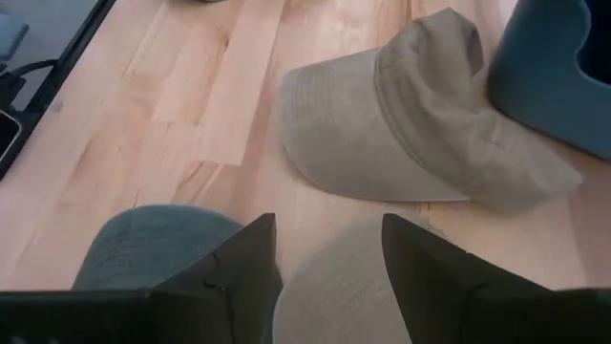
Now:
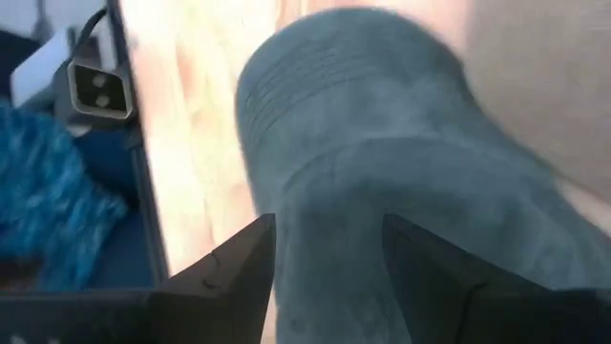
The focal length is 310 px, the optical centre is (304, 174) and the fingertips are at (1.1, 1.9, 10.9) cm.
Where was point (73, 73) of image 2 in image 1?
out of view
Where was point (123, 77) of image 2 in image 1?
[20, 127]
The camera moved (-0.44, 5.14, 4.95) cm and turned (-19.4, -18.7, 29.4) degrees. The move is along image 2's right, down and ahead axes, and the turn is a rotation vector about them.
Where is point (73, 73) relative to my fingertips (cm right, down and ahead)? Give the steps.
Match in image 1: out of view, so can't triangulate
Depth ~ 23.7 cm
Right of the camera ~ -17.9 cm
Down from the camera ~ -7.8 cm
Offset = (right, down, depth) - fingertips = (-17.9, -7.8, 23.7) - (1.1, 1.9, 10.9) = (-19.0, -9.7, 12.8) cm
If I closed now, would that point be between the fingertips? no
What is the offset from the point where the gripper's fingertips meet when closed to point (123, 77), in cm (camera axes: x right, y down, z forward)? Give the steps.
Match in image 1: (20, 127)
Lens distortion: small
Without the rotation = (20, 127) rotated by (19.4, 18.7, -29.4) degrees = (146, 140)
Shift in y = 140 - 77 = 63 px
Pixels from centre = 140 - 174 = -34 px
Depth = (focal length * move down - pixels from centre * move ahead) / shift = (310 * 5.14 - (-34) * 4.95) / 63 = (1593.4 - (-168.3)) / 63 = 1761.7 / 63 = 28.0 cm
Right of the camera ~ -16.6 cm
Down from the camera ~ -8.7 cm
Offset = (right, down, depth) - fingertips = (-16.6, -8.7, 28.0) - (1.1, 1.9, 10.9) = (-17.7, -10.6, 17.1) cm
If I closed now, would that point be between the fingertips? no
